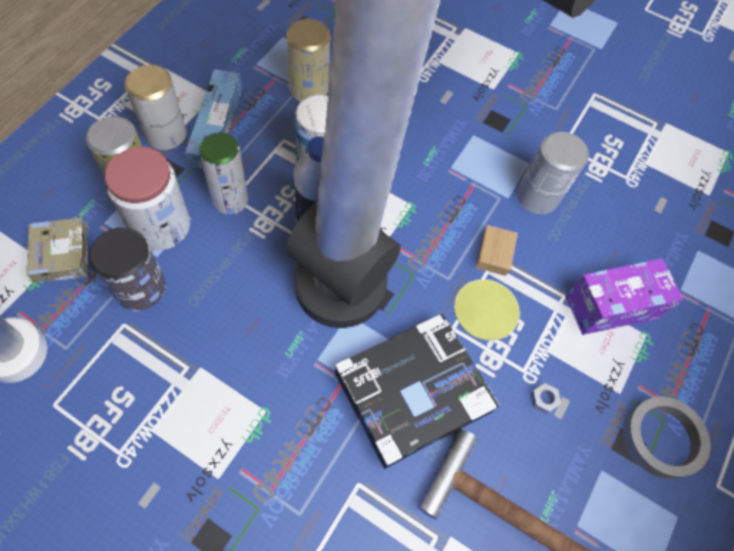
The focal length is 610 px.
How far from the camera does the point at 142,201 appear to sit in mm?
764

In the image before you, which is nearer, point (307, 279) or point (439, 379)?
point (439, 379)

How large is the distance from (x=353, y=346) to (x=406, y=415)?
12.8cm

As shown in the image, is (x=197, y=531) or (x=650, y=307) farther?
(x=650, y=307)

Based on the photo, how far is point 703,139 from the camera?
41.21 inches

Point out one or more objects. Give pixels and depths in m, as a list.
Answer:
- coaster (486, 310): 0.875 m
- hammer (535, 528): 0.734 m
- can (224, 172): 0.815 m

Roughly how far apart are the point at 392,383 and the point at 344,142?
1.130 ft

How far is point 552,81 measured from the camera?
1.080 metres

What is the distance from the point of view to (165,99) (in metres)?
0.865

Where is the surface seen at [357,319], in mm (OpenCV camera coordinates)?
(-13, 59, 826)

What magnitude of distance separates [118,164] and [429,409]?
50.4cm

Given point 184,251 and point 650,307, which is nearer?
point 650,307

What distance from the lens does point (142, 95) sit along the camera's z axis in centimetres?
84.6

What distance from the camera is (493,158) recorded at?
99.7 centimetres

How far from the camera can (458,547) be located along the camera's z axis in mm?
740

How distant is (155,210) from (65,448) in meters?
0.321

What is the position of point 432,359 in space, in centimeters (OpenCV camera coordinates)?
(8.3, 10.8, 79.6)

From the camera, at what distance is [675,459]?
80.9 centimetres
